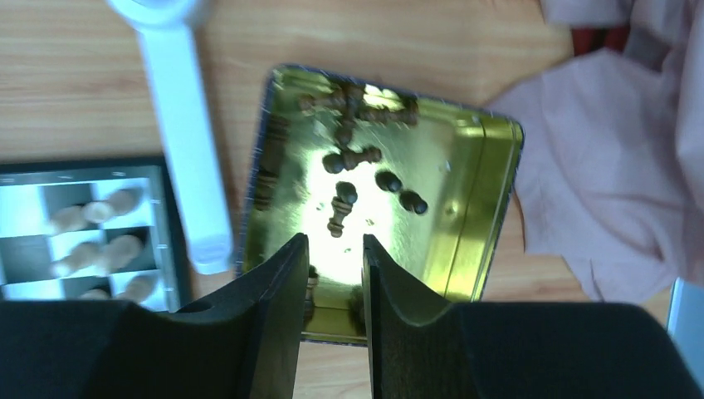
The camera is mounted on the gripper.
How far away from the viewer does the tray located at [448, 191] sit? approx. 28.7 centimetres
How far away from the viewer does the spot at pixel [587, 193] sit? approx. 29.0 centimetres
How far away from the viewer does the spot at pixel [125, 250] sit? approx. 23.0 centimetres
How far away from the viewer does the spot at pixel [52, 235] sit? approx. 23.0 centimetres
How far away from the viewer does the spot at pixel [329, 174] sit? approx. 26.7 centimetres
